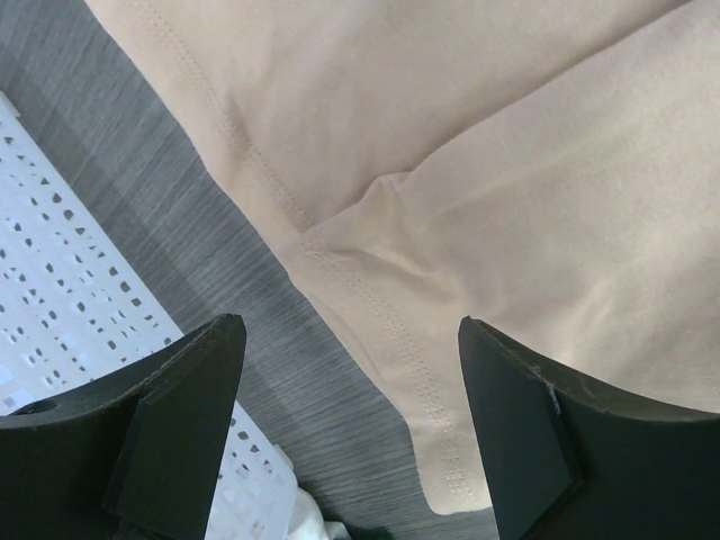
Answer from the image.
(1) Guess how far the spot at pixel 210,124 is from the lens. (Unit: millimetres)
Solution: around 183 mm
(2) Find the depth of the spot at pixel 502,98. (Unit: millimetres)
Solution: around 140 mm
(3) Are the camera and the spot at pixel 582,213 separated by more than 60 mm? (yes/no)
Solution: yes
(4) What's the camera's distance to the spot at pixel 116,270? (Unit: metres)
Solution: around 0.216 m
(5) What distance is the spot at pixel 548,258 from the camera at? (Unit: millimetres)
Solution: around 154 mm
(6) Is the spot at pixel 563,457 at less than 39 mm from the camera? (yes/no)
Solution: no
